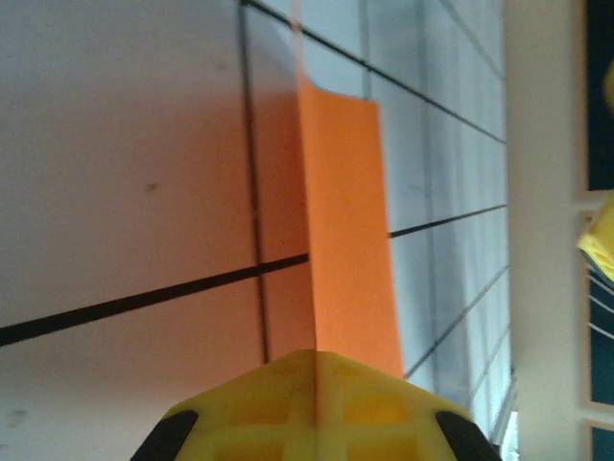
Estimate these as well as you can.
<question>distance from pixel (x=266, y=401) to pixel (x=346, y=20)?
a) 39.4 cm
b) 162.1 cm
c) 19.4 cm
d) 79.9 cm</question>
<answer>c</answer>
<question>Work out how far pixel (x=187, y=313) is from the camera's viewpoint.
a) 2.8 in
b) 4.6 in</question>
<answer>b</answer>
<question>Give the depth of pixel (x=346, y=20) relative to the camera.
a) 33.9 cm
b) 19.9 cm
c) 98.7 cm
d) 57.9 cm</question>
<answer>b</answer>
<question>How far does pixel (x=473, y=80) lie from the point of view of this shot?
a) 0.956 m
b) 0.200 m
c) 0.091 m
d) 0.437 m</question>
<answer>d</answer>
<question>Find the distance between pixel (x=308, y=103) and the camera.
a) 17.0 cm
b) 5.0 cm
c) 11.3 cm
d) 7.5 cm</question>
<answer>a</answer>
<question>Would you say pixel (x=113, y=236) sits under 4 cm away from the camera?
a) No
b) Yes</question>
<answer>a</answer>
